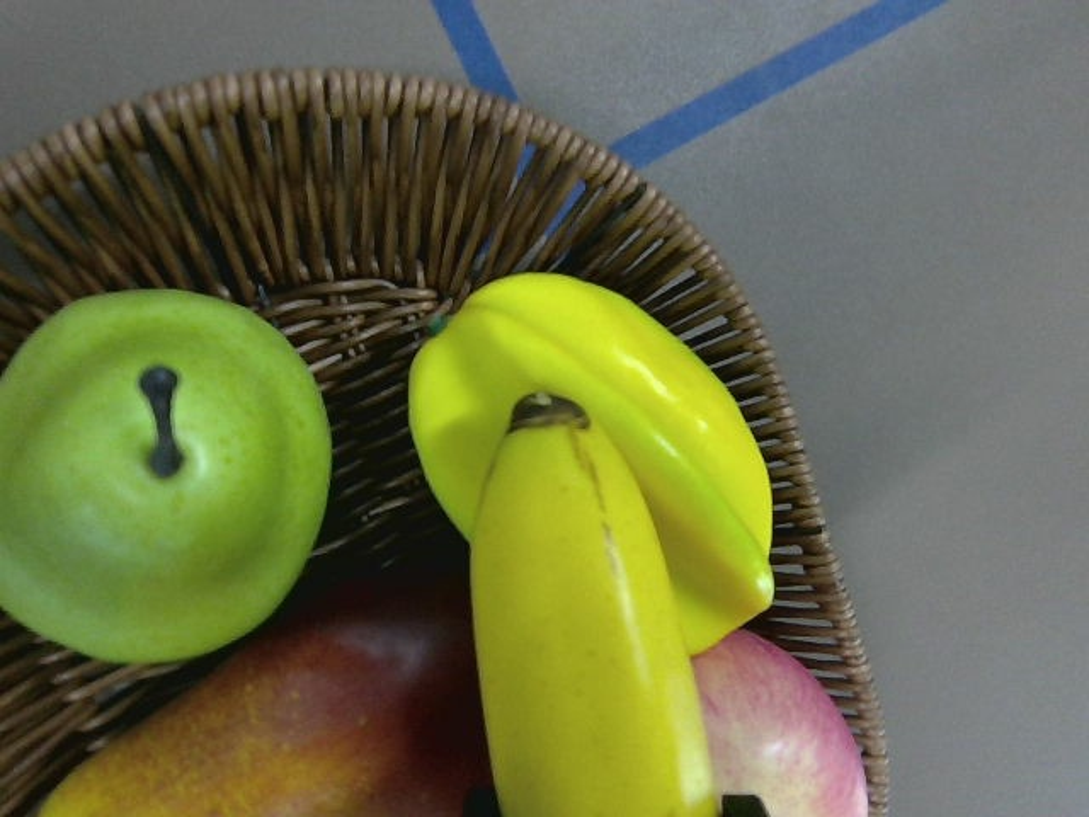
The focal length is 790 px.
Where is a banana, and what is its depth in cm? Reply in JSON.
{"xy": [587, 681], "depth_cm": 12.1}
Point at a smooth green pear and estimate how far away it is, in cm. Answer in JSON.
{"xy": [167, 450], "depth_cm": 13.8}
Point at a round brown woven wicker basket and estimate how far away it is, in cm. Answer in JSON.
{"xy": [346, 203], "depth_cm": 18.7}
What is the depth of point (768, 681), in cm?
18.6
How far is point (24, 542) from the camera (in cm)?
13.8
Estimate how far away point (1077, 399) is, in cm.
28.9
